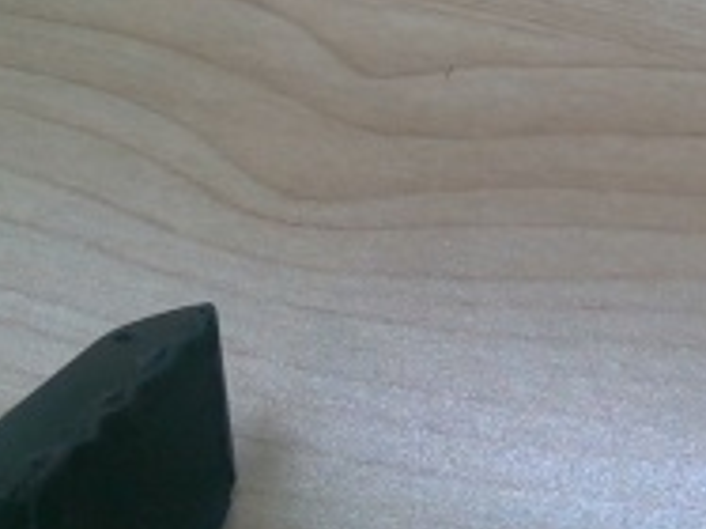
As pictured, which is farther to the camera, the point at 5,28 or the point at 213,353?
the point at 5,28

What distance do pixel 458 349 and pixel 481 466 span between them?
0.053 ft

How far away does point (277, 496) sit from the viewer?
104mm

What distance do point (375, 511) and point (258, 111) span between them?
0.07 meters

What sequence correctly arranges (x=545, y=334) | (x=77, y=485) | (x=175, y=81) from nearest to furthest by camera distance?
1. (x=77, y=485)
2. (x=545, y=334)
3. (x=175, y=81)

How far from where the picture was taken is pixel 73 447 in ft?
0.21

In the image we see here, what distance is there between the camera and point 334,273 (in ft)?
0.39

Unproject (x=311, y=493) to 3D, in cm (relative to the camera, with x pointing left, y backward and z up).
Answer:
(0.5, -10.3, -2.8)

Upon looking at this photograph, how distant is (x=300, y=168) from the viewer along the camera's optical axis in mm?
127

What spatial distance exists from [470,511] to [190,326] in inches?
1.60

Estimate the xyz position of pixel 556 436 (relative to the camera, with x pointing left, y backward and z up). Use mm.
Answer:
(-26, -101, -22)

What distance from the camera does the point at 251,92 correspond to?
0.447 feet

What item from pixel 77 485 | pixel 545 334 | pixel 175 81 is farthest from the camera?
pixel 175 81

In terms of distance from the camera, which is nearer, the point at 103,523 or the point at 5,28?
the point at 103,523

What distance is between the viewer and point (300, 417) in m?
0.11

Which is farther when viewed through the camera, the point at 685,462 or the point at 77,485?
the point at 685,462

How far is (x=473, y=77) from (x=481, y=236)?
0.03m

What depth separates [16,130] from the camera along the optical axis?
14.0cm

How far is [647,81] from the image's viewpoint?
0.12 metres

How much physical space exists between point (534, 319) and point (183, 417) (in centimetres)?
4.9

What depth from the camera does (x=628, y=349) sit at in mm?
104

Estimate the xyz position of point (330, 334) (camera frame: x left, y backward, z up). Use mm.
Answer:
(3, -113, -9)

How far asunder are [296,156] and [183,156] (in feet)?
0.06
